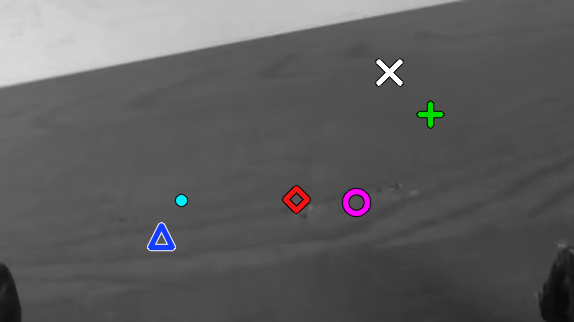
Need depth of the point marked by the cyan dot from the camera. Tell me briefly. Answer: Maybe 35.5 cm.
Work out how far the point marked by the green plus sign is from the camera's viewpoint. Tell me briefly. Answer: The depth is 39.7 cm.
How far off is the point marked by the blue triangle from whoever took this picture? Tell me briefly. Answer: Close to 32.8 cm.
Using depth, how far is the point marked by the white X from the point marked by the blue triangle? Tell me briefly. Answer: It comes to 24.5 cm.
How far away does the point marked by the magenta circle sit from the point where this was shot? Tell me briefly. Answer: Its depth is about 33.0 cm.
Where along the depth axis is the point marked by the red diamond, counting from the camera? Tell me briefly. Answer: About 34.1 cm from the camera.
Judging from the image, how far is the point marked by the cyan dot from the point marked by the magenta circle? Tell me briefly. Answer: Around 11.6 cm.
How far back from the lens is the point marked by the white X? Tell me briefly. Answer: The point marked by the white X sits about 45.9 cm away.
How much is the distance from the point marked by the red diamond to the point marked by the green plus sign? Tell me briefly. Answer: About 12.9 cm.
